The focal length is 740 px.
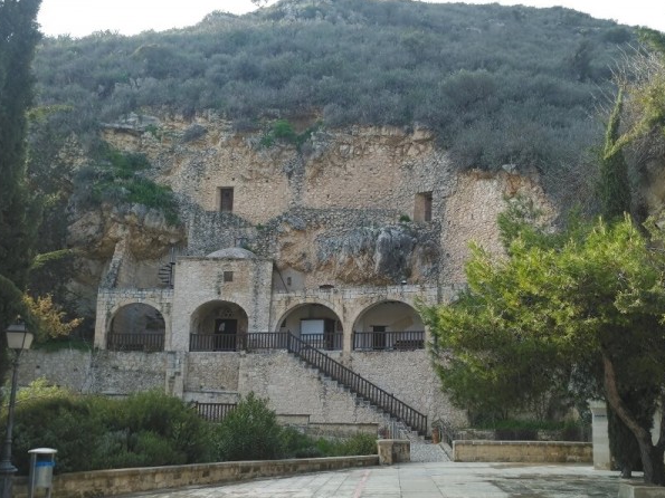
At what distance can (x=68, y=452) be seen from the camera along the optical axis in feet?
32.8

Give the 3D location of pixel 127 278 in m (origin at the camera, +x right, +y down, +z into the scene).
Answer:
(-9.19, 1.35, 34.11)

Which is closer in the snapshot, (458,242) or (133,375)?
(133,375)

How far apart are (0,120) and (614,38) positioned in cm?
5593

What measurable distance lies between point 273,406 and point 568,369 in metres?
15.3

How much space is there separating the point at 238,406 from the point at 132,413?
3086 mm

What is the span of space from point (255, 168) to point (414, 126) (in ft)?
27.3

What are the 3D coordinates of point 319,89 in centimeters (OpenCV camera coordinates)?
(-69, -859, 4044)

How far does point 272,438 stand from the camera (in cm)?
1423

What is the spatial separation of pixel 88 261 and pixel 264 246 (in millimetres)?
7900

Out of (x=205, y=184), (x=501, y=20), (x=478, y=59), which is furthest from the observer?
(x=501, y=20)

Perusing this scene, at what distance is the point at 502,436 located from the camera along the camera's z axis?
1893cm

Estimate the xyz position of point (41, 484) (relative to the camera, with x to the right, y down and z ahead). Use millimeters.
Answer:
(-3540, 2877, 9235)

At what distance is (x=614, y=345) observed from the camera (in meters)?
10.2

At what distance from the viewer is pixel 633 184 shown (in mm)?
19007

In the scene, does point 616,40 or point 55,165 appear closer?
point 55,165

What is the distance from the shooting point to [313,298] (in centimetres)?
2819

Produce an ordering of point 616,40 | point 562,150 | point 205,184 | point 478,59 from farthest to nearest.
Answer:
point 616,40 > point 478,59 > point 205,184 > point 562,150

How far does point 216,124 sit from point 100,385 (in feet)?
55.7

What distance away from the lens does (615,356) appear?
10295 millimetres

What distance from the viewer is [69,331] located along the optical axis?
96.3ft

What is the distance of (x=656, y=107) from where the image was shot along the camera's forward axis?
8.27 metres

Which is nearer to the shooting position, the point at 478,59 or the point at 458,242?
the point at 458,242
